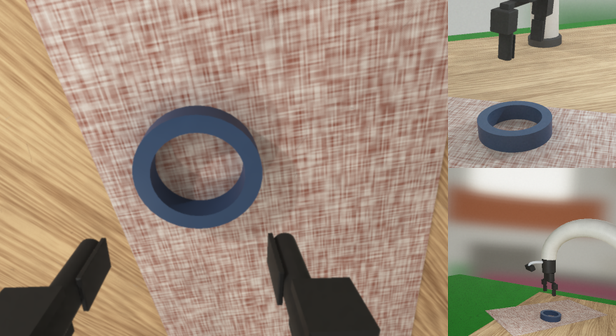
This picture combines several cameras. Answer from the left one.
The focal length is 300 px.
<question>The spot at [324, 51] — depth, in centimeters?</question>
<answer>About 22.2 cm.</answer>
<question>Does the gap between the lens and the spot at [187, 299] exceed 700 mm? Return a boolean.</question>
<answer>False</answer>
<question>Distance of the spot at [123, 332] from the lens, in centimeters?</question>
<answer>About 37.2 cm.</answer>
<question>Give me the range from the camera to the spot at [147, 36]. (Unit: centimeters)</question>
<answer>About 21.5 cm.</answer>
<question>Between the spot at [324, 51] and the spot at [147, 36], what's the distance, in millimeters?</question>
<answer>About 129 mm.</answer>
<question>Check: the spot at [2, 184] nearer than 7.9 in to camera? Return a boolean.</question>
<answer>False</answer>
